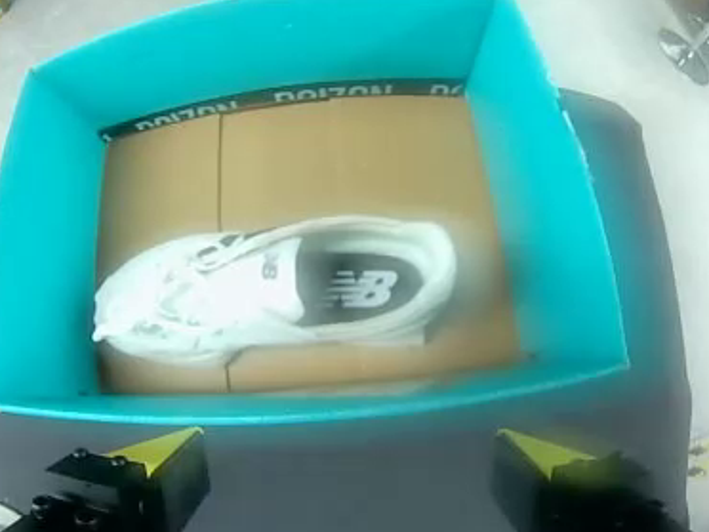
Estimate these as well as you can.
In a mirrored, selfie-style preview of this shot, which way from the white sneaker is the teal shoebox: left or right?
Answer:
Left.
If the white sneaker were in the middle of the frame, which direction, left or right, would the camera turn to put the teal shoebox there instead?
Answer:
Right.
